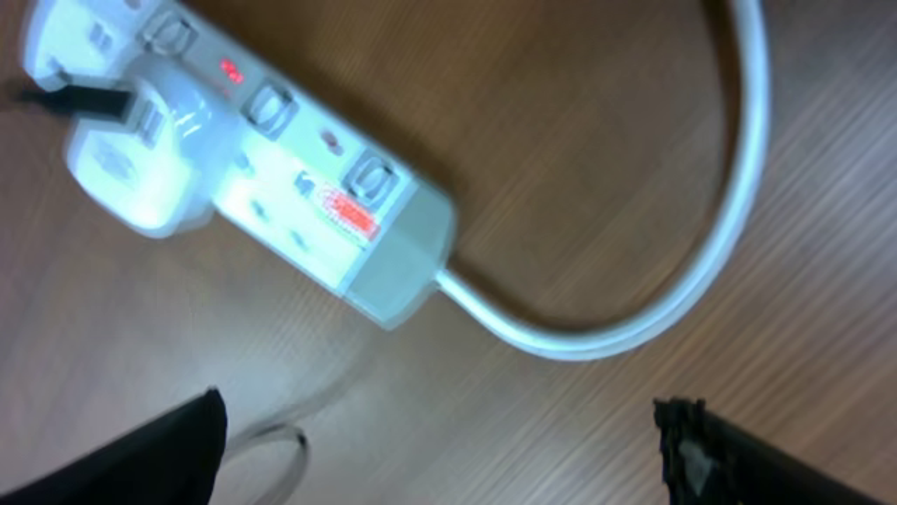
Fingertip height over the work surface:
14.1 cm.
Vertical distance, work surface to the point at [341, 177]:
2.4 cm.
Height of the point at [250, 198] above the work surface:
2.5 cm.
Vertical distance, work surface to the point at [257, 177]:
2.5 cm.
